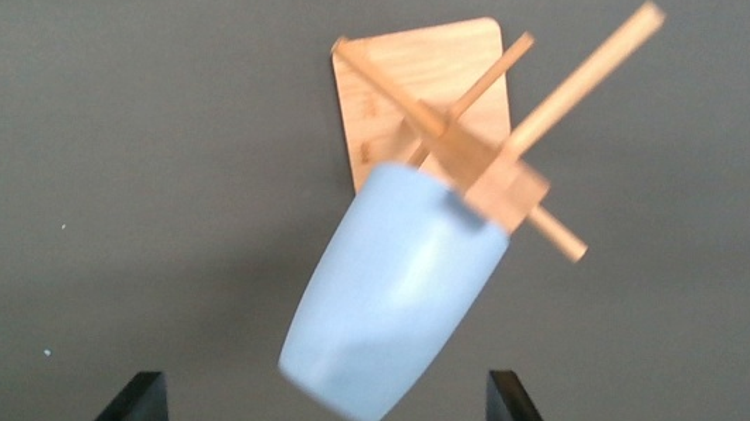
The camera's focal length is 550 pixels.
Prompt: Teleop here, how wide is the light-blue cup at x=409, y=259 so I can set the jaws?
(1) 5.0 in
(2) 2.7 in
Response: (2) 2.7 in

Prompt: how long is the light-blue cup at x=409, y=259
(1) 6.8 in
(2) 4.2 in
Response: (2) 4.2 in

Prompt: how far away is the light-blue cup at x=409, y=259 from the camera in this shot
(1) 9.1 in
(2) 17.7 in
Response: (1) 9.1 in

